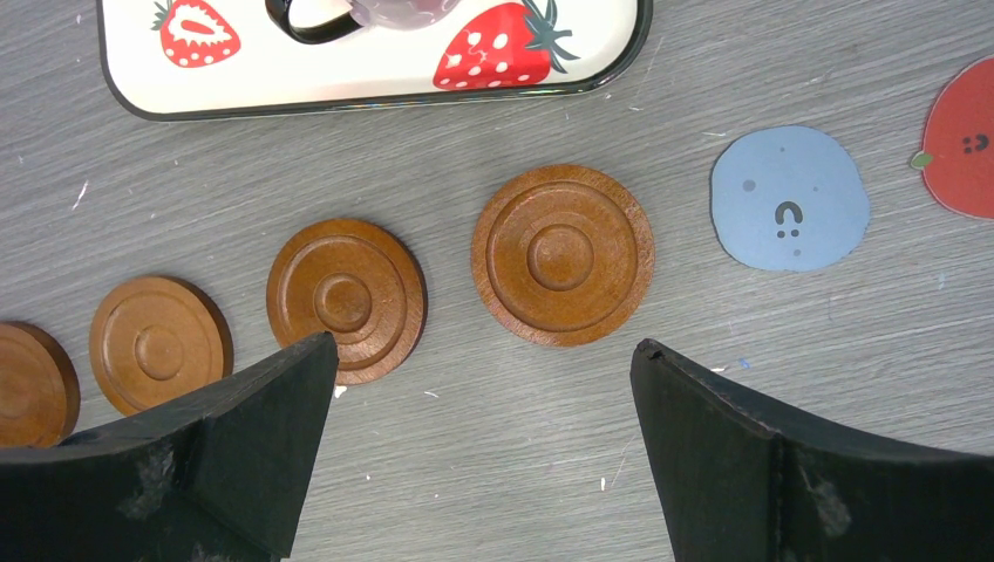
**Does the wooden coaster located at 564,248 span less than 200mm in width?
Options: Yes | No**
Yes

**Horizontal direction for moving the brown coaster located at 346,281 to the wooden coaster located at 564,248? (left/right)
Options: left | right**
right

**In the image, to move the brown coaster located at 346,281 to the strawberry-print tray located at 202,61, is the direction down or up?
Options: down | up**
up

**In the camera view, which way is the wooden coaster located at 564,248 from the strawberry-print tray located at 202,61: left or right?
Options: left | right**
right

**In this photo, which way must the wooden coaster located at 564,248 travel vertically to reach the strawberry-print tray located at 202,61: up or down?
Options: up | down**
up

